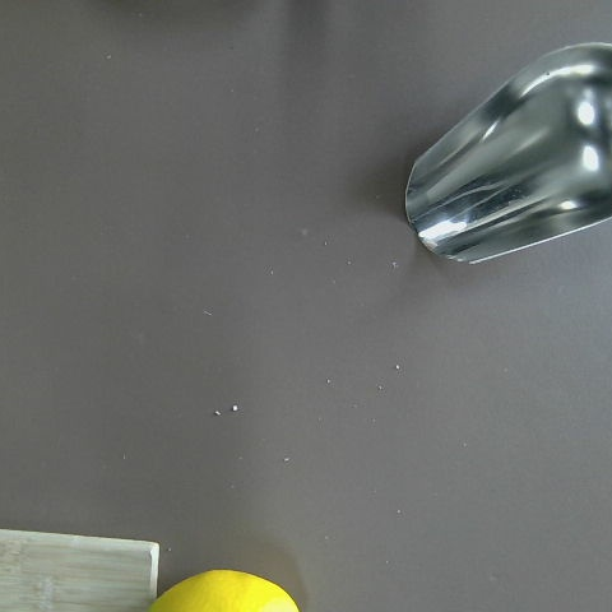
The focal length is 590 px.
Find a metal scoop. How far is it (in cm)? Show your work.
Location: (543, 154)
Edges: (515, 75), (570, 232)
Apparent size = sqrt((570 - 515)^2 + (232 - 75)^2) = 166 px
Real size ≈ 9.4 cm
Distance from the camera = focal length * real size / apparent size = 590 * 9.4 / 166 = 33.4 cm
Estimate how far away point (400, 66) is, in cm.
37.1
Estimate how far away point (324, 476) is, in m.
0.36
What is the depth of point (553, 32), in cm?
37.0
